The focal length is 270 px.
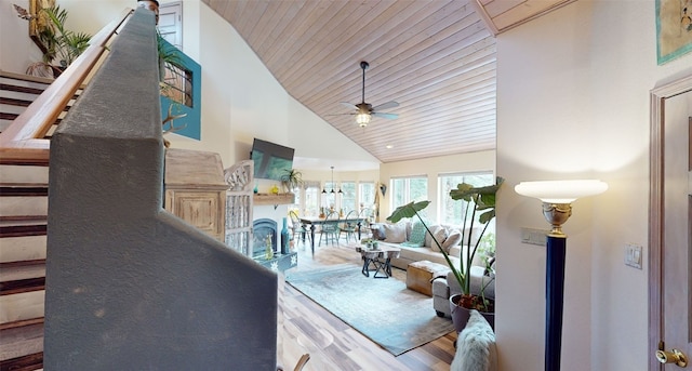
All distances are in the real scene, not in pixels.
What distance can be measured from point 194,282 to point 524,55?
7.97ft

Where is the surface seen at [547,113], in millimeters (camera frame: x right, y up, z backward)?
(1369, 492, -1858)

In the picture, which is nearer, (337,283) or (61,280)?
(61,280)

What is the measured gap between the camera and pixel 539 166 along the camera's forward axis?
6.22 feet

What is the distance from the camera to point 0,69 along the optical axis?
262 cm

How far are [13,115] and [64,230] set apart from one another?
2764mm

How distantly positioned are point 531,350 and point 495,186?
1180 mm

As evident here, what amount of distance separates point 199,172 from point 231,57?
376 centimetres

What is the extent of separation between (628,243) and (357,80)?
13.7 ft

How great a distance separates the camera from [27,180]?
63.2 inches

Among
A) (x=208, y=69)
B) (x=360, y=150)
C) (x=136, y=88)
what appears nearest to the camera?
(x=136, y=88)

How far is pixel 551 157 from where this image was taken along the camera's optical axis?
1.84m

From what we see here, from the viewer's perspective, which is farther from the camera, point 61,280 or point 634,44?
point 634,44

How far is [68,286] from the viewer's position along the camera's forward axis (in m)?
0.39

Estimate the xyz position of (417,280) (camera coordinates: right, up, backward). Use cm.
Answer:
(114, -151, -436)

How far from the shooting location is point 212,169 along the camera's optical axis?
2.09 metres

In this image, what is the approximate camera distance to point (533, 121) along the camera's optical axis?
193 cm

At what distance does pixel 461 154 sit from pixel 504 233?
458 centimetres

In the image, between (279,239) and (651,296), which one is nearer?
(651,296)

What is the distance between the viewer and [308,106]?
6.26 m

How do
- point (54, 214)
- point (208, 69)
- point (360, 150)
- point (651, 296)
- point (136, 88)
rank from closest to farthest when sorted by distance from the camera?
point (54, 214) → point (136, 88) → point (651, 296) → point (208, 69) → point (360, 150)

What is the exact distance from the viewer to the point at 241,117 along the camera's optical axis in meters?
5.07

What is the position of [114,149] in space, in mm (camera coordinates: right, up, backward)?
(-346, 53, -409)
